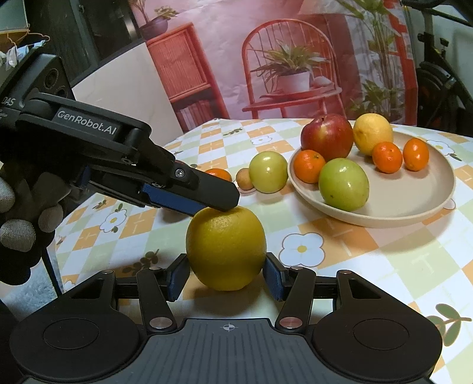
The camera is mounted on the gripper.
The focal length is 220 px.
**Question:** If the tangerine at pixel 309,162 rolls and bumps the yellow lemon at pixel 225,244, does the yellow lemon at pixel 225,244 get pushed right or left as the camera sees it?
**Answer:** left

**Question:** Suppose a sound pulse were emitted from the camera. Which would it hit sooner, the yellow lemon at pixel 225,244 or the dark red apple at pixel 327,135?
**Answer:** the yellow lemon

**Question:** Of the statements the tangerine at pixel 309,162 is nearer or the yellow lemon at pixel 225,244 is nearer, regarding closeness to the lens, which one holds?
**Answer:** the yellow lemon is nearer

**Question:** If you read the photo like a line of English text, does the dark red apple at pixel 327,135 come before or after the middle?
**Answer:** after

